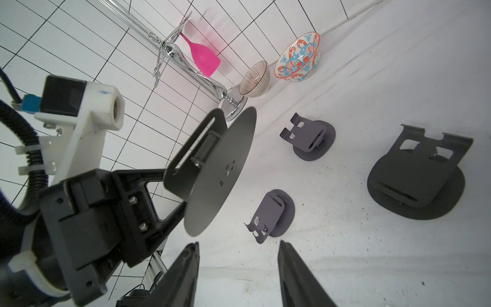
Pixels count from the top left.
**Question:** Width across the grey stand near (273, 216), please. Roughly is fine.
**Answer:** 0.07m

**Question:** Sanity check: how long is the grey stand near (273, 216) really? Roughly is fine.
**Answer:** 0.10m

